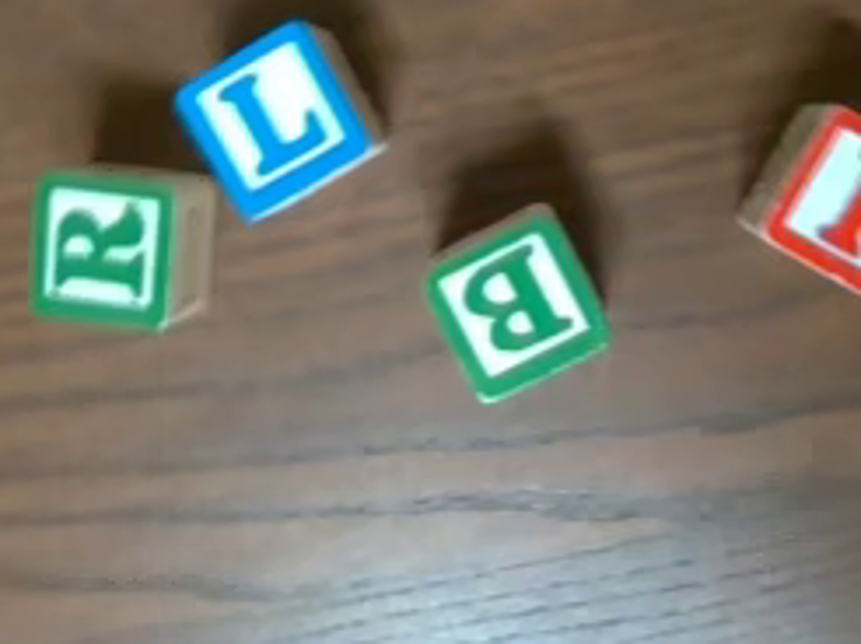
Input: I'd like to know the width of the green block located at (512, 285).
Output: Somewhere near 3.0cm.
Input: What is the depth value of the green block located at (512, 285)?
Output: The camera is 22.9cm from the green block located at (512, 285).
